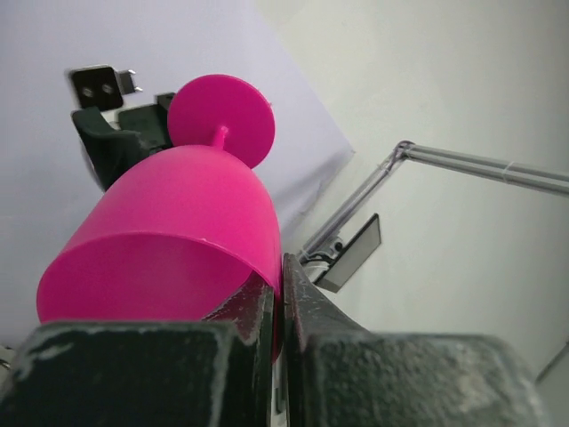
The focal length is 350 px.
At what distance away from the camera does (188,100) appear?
0.227 meters

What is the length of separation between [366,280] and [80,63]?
3.249ft

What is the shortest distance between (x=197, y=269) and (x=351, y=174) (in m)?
0.915

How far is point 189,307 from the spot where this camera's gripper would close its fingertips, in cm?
4.8

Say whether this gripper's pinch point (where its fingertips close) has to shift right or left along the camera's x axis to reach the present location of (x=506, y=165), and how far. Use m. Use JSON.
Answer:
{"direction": "right", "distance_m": 0.398}

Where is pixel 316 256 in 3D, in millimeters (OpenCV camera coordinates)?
(80, 100, 859)

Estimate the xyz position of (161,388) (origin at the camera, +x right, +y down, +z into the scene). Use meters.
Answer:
(-0.012, 0.017, 0.035)

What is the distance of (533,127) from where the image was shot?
1307 mm

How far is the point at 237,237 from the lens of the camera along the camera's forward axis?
10.5 cm

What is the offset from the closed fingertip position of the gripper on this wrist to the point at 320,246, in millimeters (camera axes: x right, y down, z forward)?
(93, 60, 739)

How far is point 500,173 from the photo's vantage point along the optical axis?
0.619m

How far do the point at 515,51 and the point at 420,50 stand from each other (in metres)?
0.427

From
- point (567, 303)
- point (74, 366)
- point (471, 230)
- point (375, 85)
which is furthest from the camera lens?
point (567, 303)

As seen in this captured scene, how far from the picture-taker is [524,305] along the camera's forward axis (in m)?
1.636

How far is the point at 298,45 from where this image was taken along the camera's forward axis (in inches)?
32.61

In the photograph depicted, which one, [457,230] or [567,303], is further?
[567,303]

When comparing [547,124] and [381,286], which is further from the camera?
[547,124]

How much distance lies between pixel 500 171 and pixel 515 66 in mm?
813

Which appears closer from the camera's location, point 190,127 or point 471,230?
point 190,127

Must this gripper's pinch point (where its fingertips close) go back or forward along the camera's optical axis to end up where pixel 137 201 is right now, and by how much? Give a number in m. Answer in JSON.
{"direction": "back", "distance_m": 0.045}

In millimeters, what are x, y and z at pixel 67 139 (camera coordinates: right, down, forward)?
(-415, -147, 661)

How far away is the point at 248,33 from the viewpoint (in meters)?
0.744

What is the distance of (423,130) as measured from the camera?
1.091 metres

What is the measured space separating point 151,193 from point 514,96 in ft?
4.795

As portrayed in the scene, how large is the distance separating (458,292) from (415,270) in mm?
287

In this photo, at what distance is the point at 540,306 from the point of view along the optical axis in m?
1.700

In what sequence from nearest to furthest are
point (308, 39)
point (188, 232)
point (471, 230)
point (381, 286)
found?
point (188, 232), point (308, 39), point (381, 286), point (471, 230)
